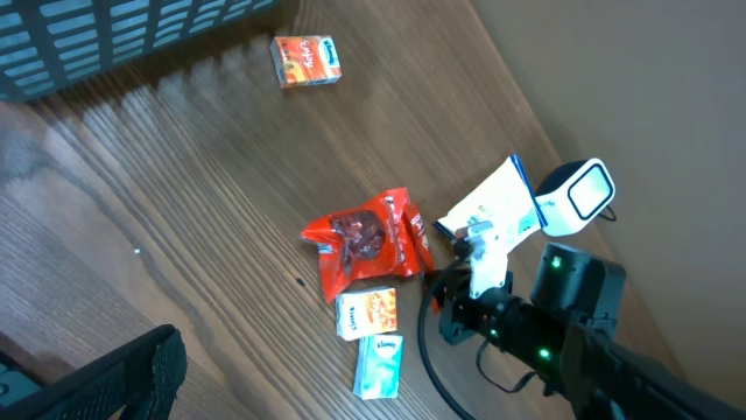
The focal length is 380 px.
The lateral correction needed for the small orange box at (304,54) is to the left.
The along-axis distance from the fingertips to the red snack bag at (364,238) works out to 0.303 m.
The red snack bag at (364,238) lies to the gripper's left.
